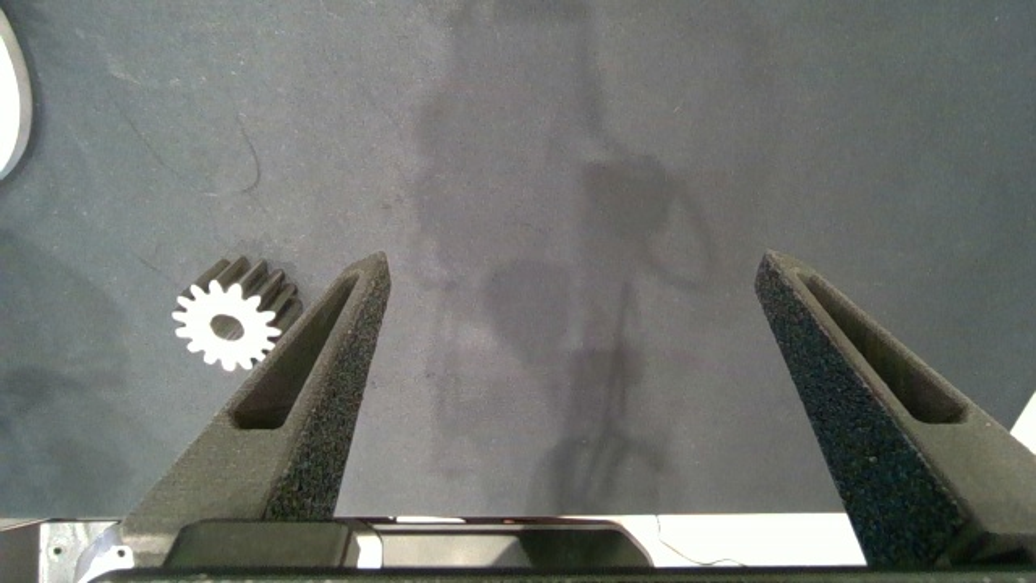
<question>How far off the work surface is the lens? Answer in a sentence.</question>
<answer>The camera is at 0.251 meters.</answer>
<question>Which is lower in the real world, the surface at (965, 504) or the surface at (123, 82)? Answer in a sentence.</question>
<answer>The surface at (123, 82) is lower.</answer>
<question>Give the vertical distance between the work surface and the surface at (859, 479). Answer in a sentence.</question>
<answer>It's 0.191 meters up.</answer>
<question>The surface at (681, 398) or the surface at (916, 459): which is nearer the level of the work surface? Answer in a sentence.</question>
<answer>The surface at (681, 398) is lower.</answer>
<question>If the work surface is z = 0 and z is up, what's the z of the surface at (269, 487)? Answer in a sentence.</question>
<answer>Its height is 0.202 meters.</answer>
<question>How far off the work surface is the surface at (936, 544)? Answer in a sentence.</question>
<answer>It's 0.207 meters up.</answer>
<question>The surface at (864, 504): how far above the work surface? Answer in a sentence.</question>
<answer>It's 0.193 meters up.</answer>
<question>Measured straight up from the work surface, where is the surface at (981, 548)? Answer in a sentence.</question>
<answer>Its height is 0.211 meters.</answer>
